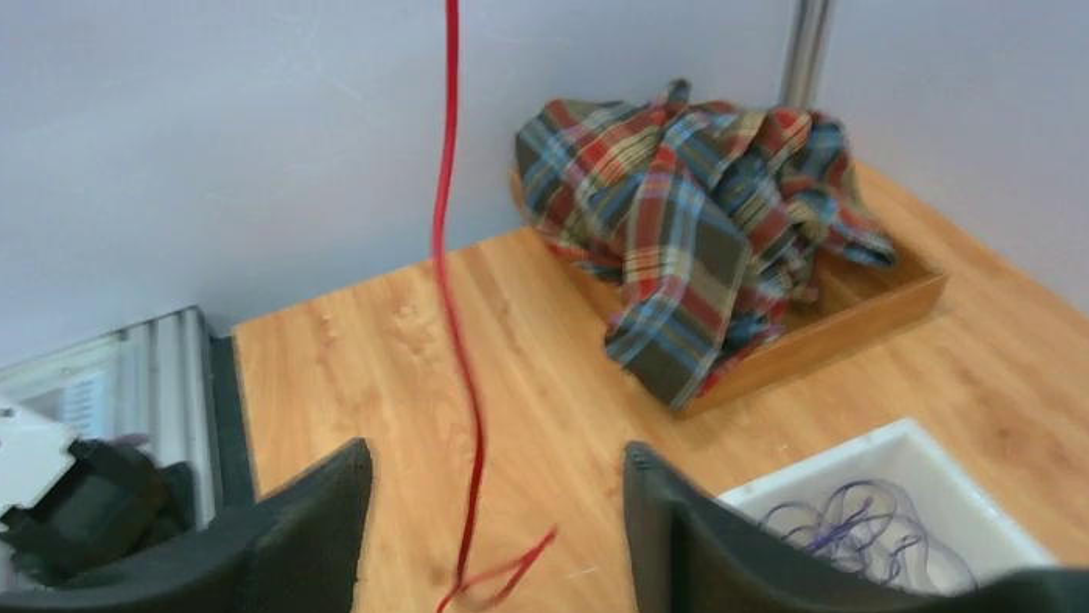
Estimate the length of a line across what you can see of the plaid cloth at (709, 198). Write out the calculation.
Real size ≈ 26.2 cm
Edges: (589, 270), (838, 123)
Size in pixels = √((838 − 589)² + (270 − 123)²) = 289 px
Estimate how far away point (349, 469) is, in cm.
12.4
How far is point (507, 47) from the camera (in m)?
0.64
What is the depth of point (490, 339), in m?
0.63
